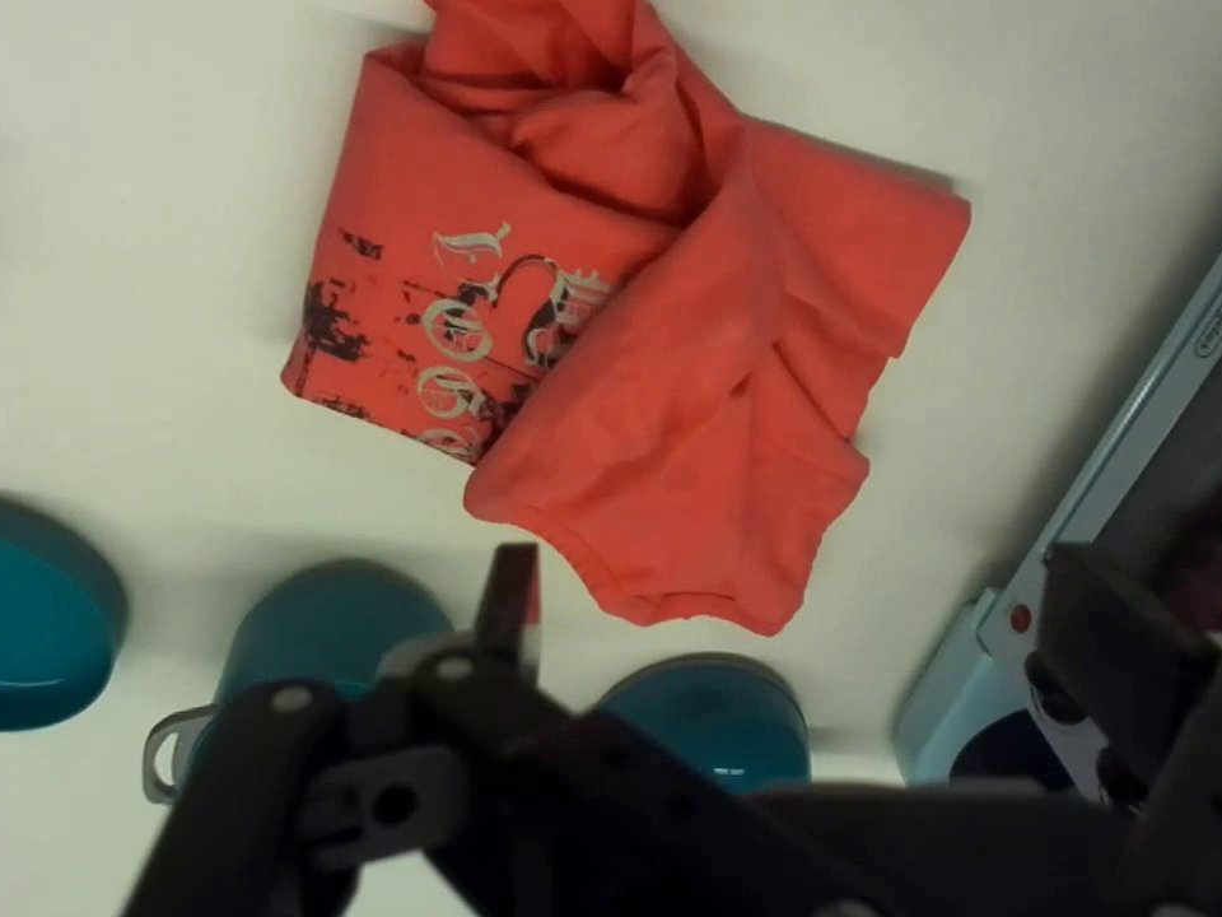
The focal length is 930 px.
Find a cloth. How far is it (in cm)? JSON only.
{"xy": [584, 224], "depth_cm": 30.9}
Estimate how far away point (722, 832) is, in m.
0.081
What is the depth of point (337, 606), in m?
0.403
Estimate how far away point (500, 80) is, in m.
0.316
